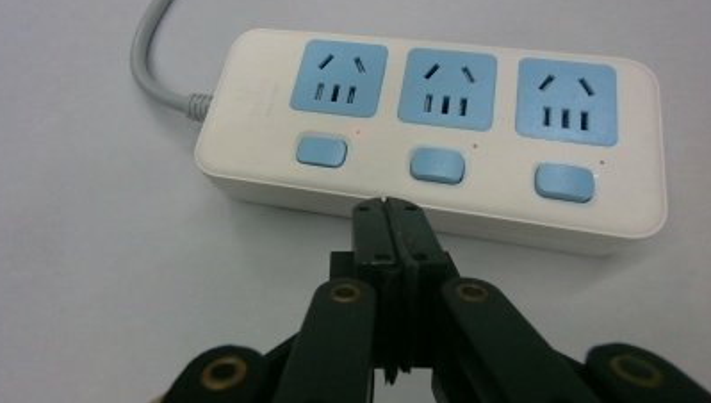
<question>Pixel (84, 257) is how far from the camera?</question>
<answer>Approx. 171 millimetres.</answer>
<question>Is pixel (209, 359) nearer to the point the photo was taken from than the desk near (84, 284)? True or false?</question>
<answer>True.</answer>
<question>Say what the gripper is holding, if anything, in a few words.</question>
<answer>Nothing; its jaws are closed and empty.</answer>
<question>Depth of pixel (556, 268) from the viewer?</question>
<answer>Approx. 151 millimetres.</answer>
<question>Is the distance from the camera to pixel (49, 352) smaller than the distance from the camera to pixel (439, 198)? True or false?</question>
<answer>False.</answer>
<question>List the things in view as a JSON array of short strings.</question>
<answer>["power strip", "grey power cable", "black robot gripper", "white surface"]</answer>
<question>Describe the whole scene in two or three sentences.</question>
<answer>A white power strip with three light blue socket panels and three matching blue switches lies on a plain pale surface. A grey cable runs from its left end toward the top of the view. A black gripper with closed jaws reaches in from the bottom.</answer>
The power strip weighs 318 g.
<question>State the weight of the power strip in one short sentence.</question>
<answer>The power strip weighs 318 g.</answer>
